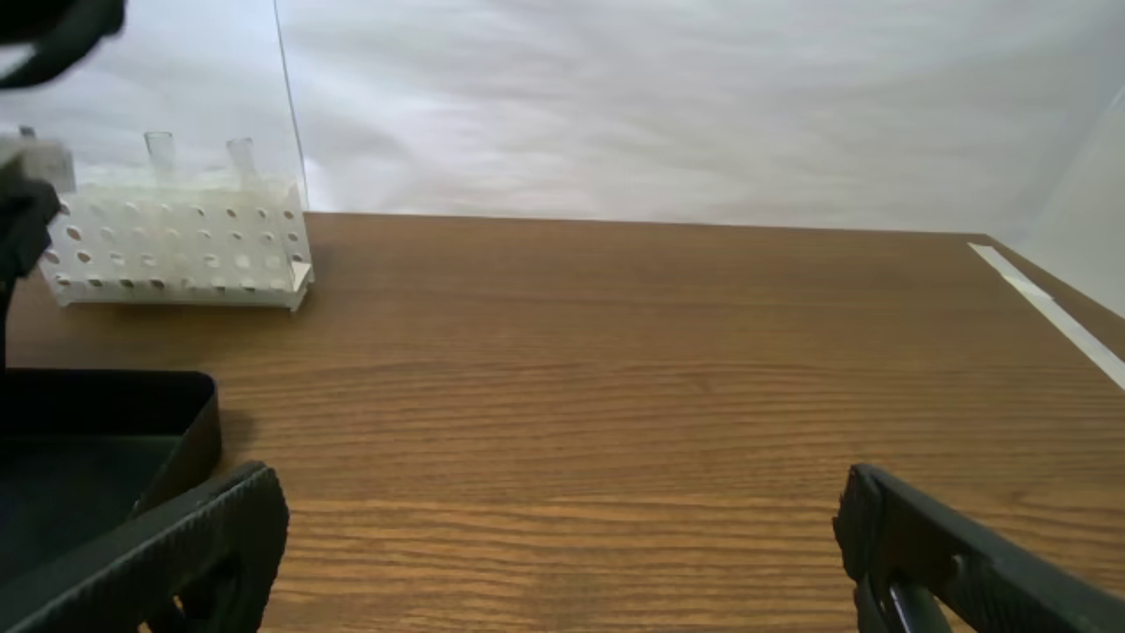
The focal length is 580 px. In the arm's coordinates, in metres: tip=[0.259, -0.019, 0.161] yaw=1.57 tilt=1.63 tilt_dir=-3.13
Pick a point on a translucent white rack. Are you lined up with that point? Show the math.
Translucent white rack: at (166, 243)
Spot straight below the gripper: below the picture
Gap right in the picture ~ -0.303 m
Gap up in the picture ~ 0.294 m
Picture right, in the arm's axes = (cos(yaw), sin(yaw)) = (cos(1.57), sin(1.57)) = (0.001, 1.000)
Picture up, in the arm's axes = (-sin(yaw), cos(yaw)) = (-1.000, 0.001)
Move = gap right * picture right + gap up * picture up = -0.303 * (0.001, 1.000) + 0.294 * (-1.000, 0.001) = (-0.294, -0.303) m
New position = tip + move = (0.259, -0.019) + (-0.294, -0.303) = (-0.035, -0.322) m
Length of the move = sqrt((-0.294)**2 + (-0.303)**2) = 0.422 m
Lined up (within 0.02 m)? 0.422 >= 0.02, so no
